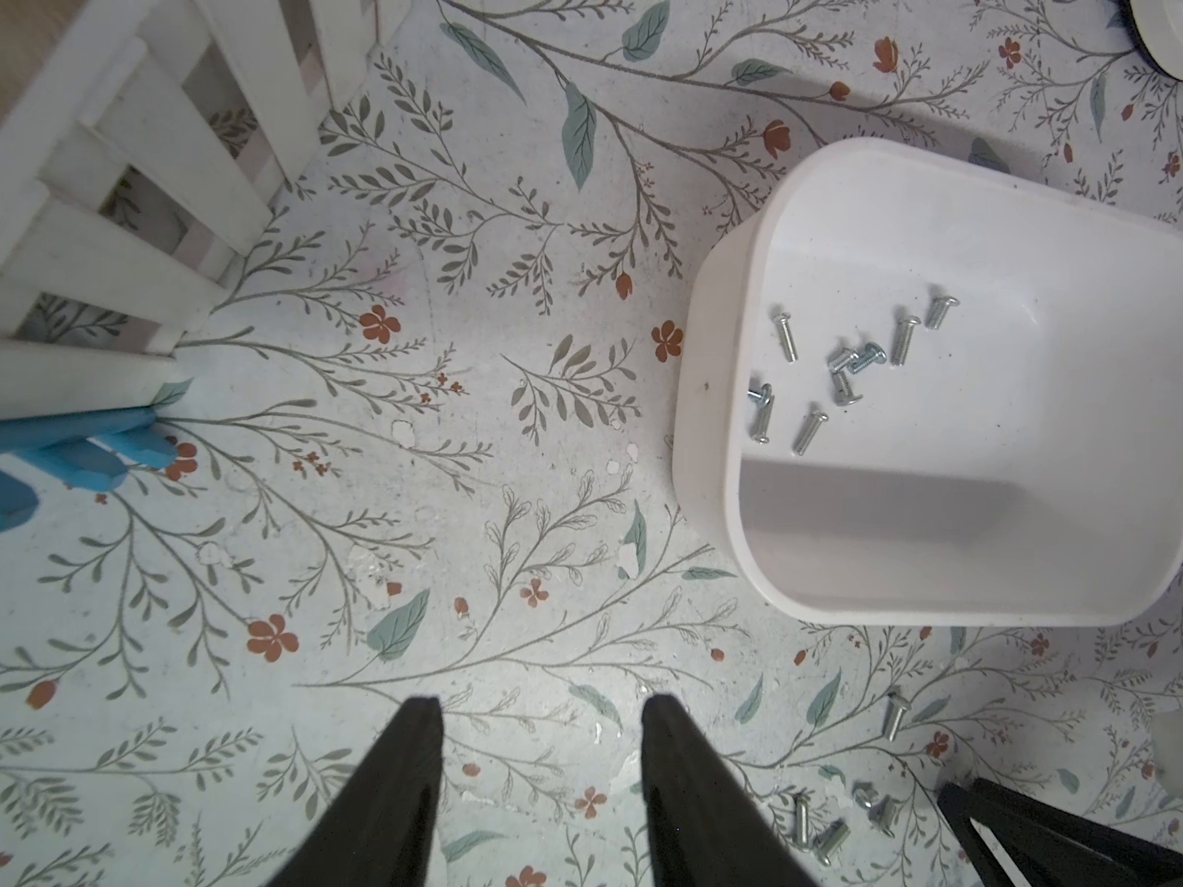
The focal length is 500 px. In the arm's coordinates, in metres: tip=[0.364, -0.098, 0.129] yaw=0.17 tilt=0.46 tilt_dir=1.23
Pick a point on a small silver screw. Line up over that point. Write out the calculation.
Small silver screw: at (907, 319)
Going straight down, the gripper lands at: (484, 544)
Error right in the picture ≈ 0.211 m
Error up in the picture ≈ 0.096 m
Picture right, in the arm's axes = (cos(yaw), sin(yaw)) = (cos(0.17), sin(0.17)) = (0.986, 0.169)
Picture up, in the arm's axes = (-sin(yaw), cos(yaw)) = (-0.169, 0.986)
Move = error right × picture right + error up × picture up = 0.211 × (0.986, 0.169) + 0.096 × (-0.169, 0.986) = (0.192, 0.130) m
Goal = tip + move = (0.364, -0.098) + (0.192, 0.130) = (0.556, 0.032) m
Distance to move = √(0.192² + 0.130²) = 0.232 m
Lined up before moving (within 0.02 m)? 0.232 ≥ 0.02, so no
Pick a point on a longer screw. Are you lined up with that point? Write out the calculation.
Longer screw: at (828, 843)
Going straight down, the gripper lands at: (484, 544)
Error right in the picture ≈ 0.185 m
Error up in the picture ≈ -0.168 m
Picture right, in the arm's axes = (cos(yaw), sin(yaw)) = (cos(0.17), sin(0.17)) = (0.986, 0.169)
Picture up, in the arm's axes = (-sin(yaw), cos(yaw)) = (-0.169, 0.986)
Move = error right × picture right + error up × picture up = 0.185 × (0.986, 0.169) + (-0.168) × (-0.169, 0.986) = (0.211, -0.134) m
Goal = tip + move = (0.364, -0.098) + (0.211, -0.134) = (0.575, -0.232) m
Distance to move = √(0.211² + (-0.134)²) = 0.250 m
Lined up (within 0.02 m)? 0.250 ≥ 0.02, so no
